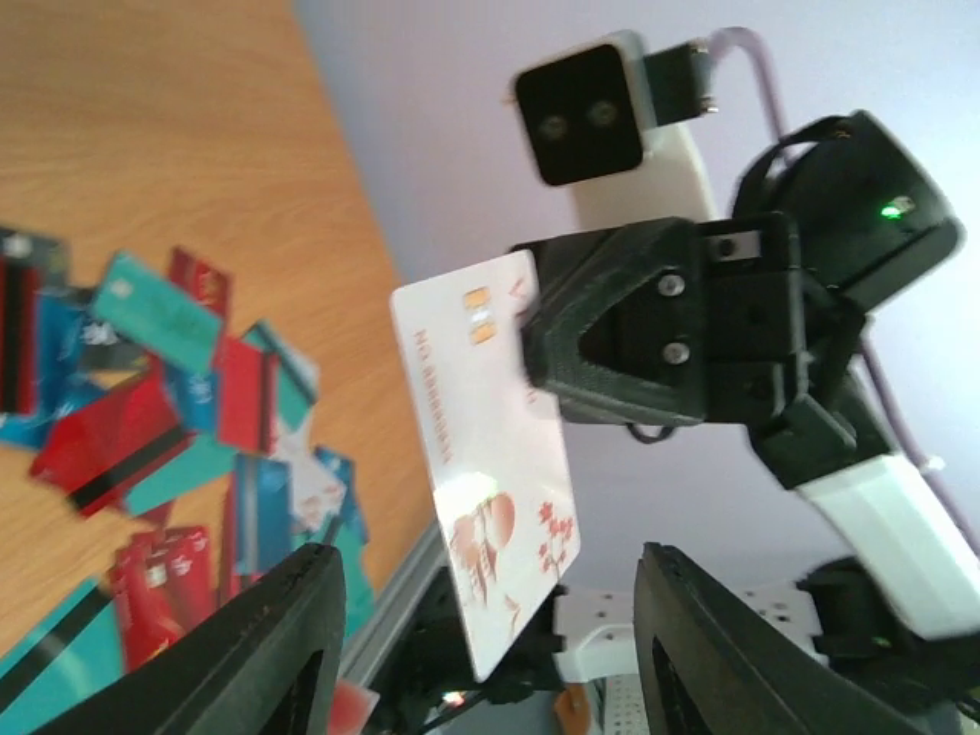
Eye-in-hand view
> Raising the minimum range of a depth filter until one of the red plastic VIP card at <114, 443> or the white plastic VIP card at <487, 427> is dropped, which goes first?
the white plastic VIP card
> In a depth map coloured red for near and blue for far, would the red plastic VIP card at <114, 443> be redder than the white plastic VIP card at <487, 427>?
no
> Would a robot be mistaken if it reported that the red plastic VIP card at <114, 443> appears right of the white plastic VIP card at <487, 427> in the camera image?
yes
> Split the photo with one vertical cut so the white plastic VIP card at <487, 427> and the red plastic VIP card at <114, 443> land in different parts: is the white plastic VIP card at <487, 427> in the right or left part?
right
